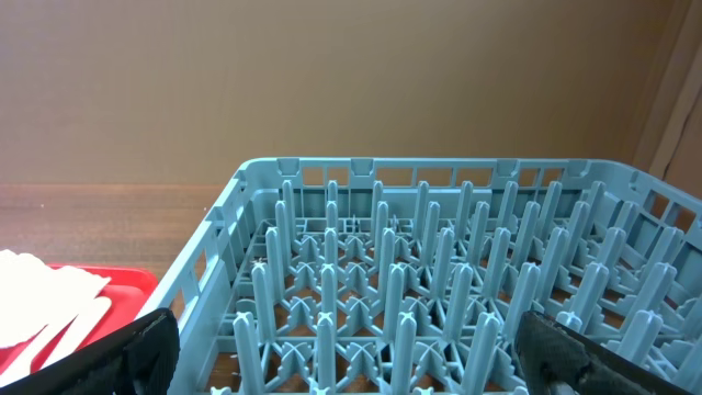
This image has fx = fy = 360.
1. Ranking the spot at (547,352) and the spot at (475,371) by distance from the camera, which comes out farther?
The more distant is the spot at (475,371).
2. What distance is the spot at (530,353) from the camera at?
Somewhere near 8.8 cm.
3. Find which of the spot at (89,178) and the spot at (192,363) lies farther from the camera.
The more distant is the spot at (89,178).
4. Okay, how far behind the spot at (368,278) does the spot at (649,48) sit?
Depth difference is 17.6 cm.
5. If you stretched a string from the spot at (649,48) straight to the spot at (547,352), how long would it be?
Somewhere around 68.3 cm.
